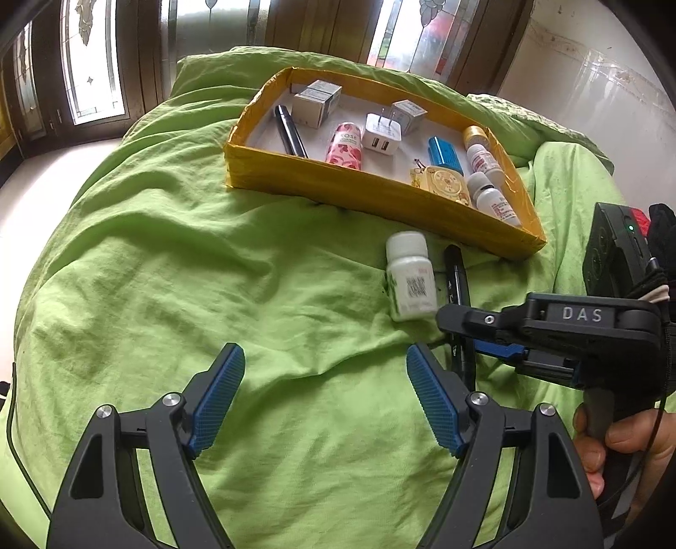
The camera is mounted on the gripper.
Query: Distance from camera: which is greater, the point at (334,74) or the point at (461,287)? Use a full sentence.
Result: Seen from the camera, of the point at (334,74) and the point at (461,287) the further one is the point at (334,74).
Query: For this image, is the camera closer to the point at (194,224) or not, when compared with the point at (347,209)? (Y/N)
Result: Y.
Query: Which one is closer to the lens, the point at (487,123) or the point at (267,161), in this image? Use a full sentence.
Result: Comparing the point at (487,123) with the point at (267,161), the nearer to the camera is the point at (267,161).
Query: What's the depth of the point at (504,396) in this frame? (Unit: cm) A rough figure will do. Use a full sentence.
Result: Measured from the camera, the point at (504,396) is 15 cm away.
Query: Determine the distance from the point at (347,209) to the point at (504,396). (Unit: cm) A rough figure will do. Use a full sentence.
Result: A straight line from the point at (347,209) to the point at (504,396) would be 20 cm long.
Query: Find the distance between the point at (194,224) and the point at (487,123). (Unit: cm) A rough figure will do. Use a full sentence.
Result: A straight line from the point at (194,224) to the point at (487,123) would be 44 cm long.
